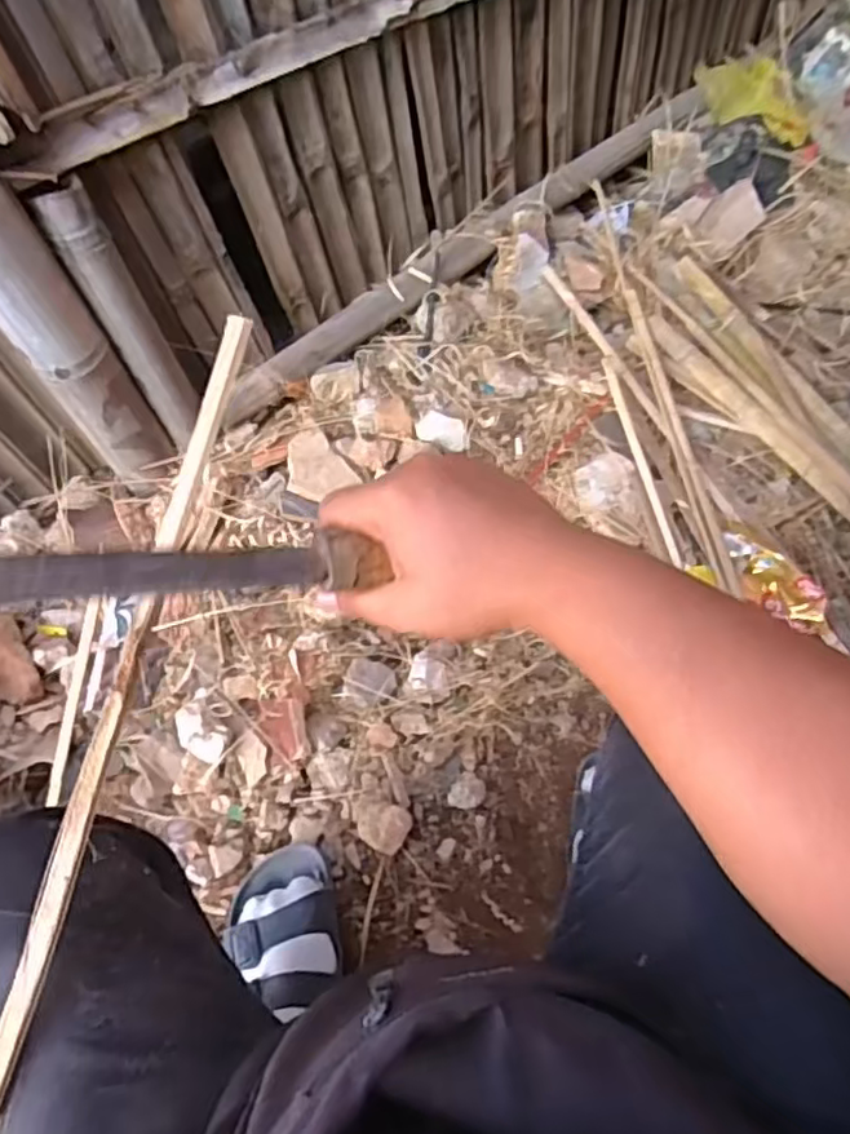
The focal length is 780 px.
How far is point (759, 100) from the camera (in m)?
1.110
